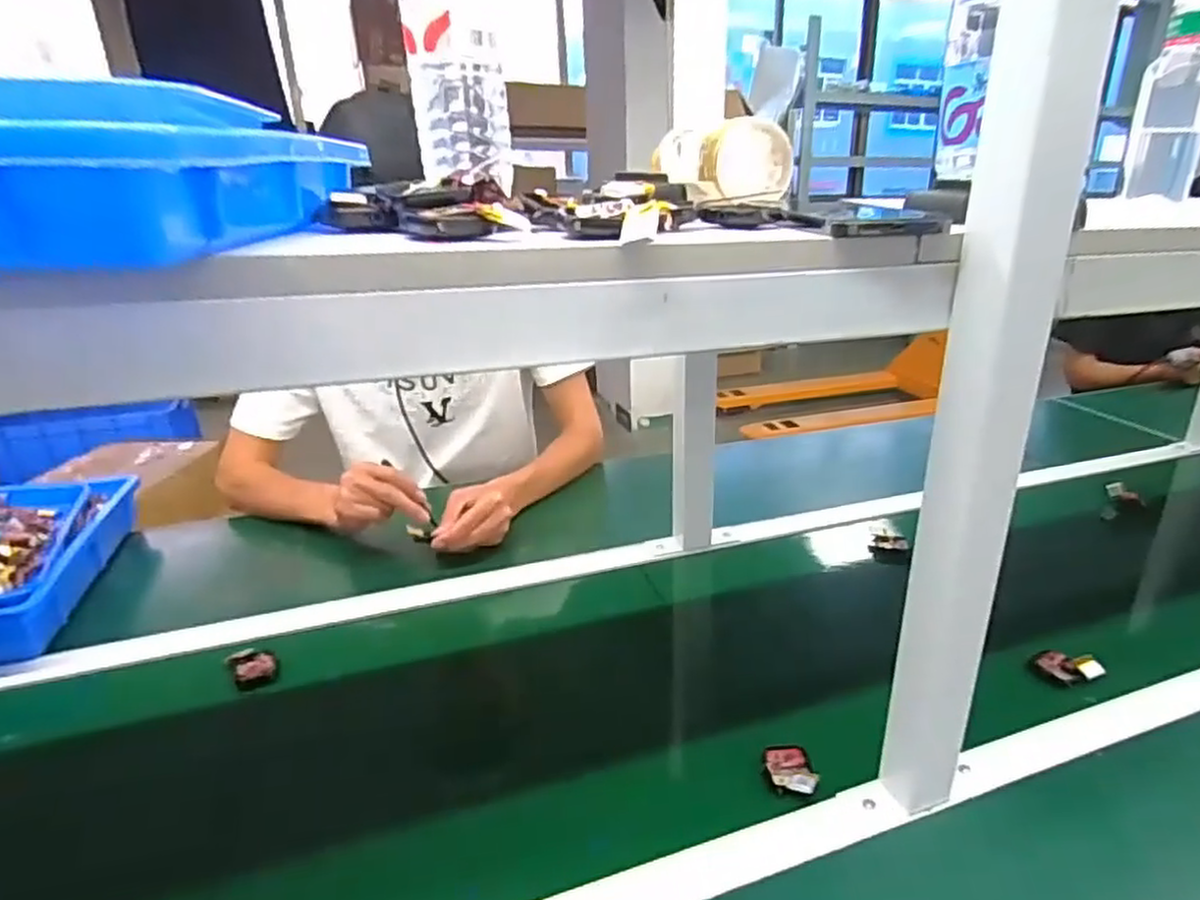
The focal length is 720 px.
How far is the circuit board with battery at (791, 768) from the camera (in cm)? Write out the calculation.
Endpoints: (764, 774), (818, 774)
Real size ~ 4.4 cm
Size in pixels = 818 - 764 = 54 px
Distance from the camera = focal length * real size / size in pixels = 720 * 4.4 / 54 = 58.7 cm
